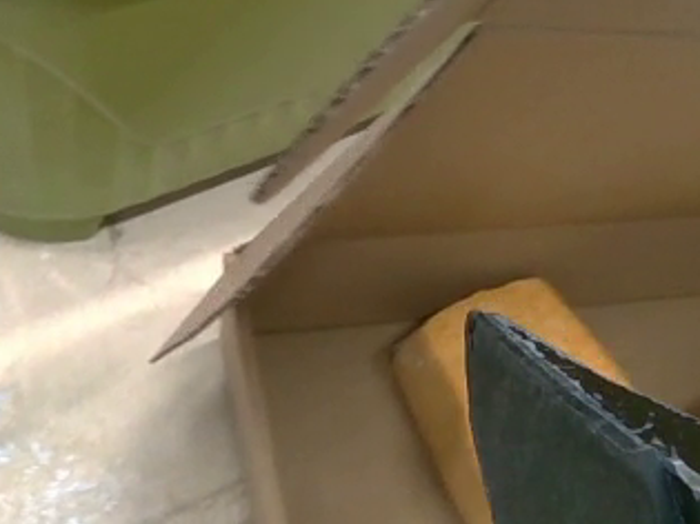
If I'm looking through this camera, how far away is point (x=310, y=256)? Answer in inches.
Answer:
About 12.4 inches.
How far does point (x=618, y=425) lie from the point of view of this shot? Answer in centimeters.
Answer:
About 9.9 centimeters.
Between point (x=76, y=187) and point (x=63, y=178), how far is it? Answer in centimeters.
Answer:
About 0.9 centimeters.
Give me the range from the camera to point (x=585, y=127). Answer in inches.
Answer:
About 8.8 inches.
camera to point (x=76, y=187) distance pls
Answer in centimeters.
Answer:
About 32.3 centimeters.
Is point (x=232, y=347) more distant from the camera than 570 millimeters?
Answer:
No.
